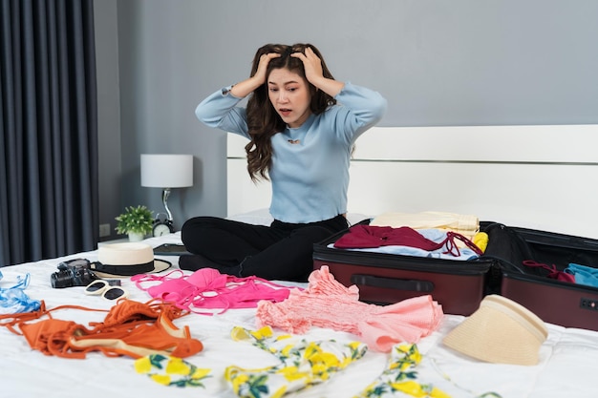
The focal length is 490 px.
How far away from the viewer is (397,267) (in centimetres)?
123

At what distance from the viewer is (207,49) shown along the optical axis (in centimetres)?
313

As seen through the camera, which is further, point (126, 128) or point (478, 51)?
point (126, 128)

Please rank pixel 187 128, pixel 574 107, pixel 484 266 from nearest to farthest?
pixel 484 266 < pixel 574 107 < pixel 187 128

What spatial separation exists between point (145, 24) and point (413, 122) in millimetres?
2016

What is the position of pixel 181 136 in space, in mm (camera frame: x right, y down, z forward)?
(-795, -422, 3303)

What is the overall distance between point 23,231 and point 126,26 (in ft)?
5.19

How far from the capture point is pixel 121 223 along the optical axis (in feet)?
9.70

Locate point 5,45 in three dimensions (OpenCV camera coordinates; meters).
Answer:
(-1.55, -0.81, 2.57)

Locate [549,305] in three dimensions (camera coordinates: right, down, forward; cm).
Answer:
(58, 25, 112)

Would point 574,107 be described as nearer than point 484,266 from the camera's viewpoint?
No

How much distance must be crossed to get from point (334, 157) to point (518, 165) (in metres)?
1.00

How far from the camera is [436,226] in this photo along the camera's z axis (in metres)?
1.55

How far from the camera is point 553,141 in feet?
7.06

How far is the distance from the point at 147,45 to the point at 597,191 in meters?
2.86

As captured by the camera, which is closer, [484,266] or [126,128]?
[484,266]

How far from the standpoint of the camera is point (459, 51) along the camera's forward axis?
7.90 ft

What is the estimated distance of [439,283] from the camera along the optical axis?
120 cm

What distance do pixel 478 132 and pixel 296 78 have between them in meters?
1.07

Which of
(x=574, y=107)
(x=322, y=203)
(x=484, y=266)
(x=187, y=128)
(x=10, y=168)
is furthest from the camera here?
(x=187, y=128)

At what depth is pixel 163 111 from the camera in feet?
11.0

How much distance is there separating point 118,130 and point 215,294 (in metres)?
2.60

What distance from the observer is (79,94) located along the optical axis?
2.95 metres
